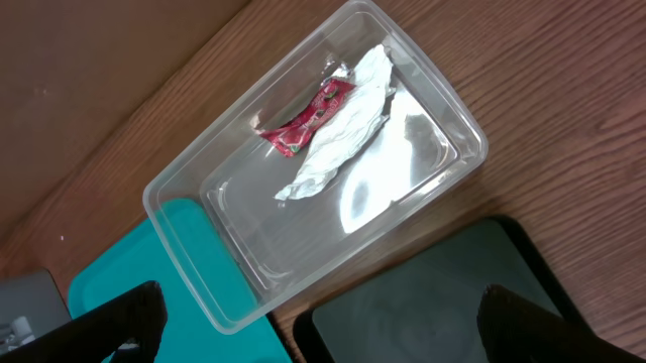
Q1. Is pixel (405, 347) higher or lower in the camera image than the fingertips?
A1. lower

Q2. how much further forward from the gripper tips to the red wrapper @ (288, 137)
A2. 30.2 centimetres

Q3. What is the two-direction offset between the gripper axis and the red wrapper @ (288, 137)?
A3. left 3.9 centimetres, down 4.4 centimetres

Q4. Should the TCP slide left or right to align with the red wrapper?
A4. left

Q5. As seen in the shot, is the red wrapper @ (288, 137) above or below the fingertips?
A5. above

